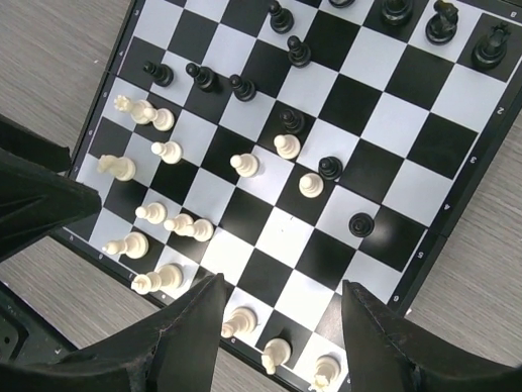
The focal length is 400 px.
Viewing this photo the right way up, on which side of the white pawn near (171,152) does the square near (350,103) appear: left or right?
right

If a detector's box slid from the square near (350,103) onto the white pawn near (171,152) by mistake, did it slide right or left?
left

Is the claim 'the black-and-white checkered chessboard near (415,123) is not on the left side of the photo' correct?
yes

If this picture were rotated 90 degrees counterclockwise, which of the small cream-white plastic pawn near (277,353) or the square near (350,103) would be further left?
the square

